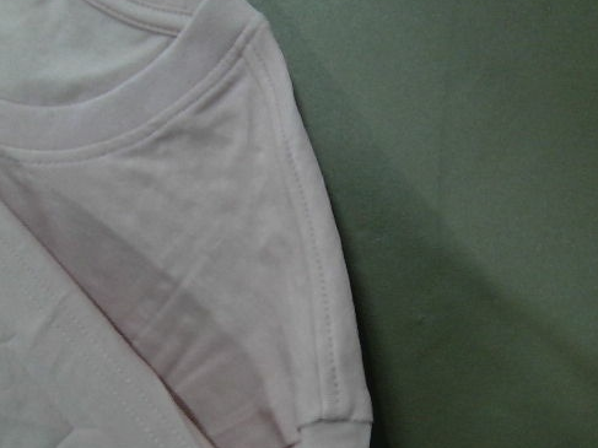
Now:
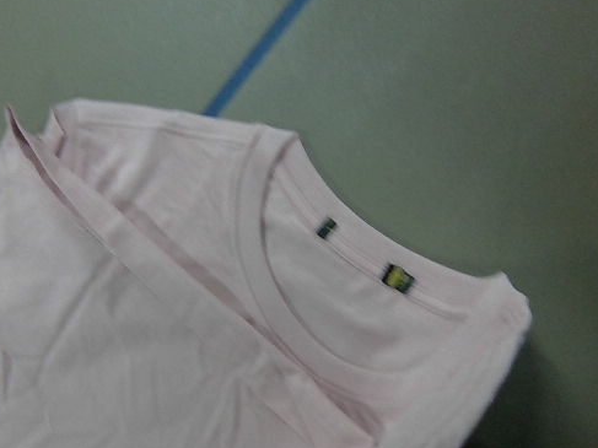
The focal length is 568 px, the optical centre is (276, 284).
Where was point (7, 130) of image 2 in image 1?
out of view
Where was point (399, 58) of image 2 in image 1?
out of view
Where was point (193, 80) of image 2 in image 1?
out of view
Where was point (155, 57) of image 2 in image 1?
out of view
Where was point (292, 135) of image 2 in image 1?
out of view
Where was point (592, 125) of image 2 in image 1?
out of view
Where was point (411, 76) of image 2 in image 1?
out of view
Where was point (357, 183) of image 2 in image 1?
out of view
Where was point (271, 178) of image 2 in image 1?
out of view
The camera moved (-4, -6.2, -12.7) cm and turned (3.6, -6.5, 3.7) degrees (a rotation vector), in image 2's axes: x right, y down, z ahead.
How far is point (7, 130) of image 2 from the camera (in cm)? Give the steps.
In image 1: out of view, so can't triangulate
Estimated depth ~ 39.7 cm
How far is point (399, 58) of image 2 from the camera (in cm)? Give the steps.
In image 1: out of view, so can't triangulate
Estimated depth ~ 32.8 cm
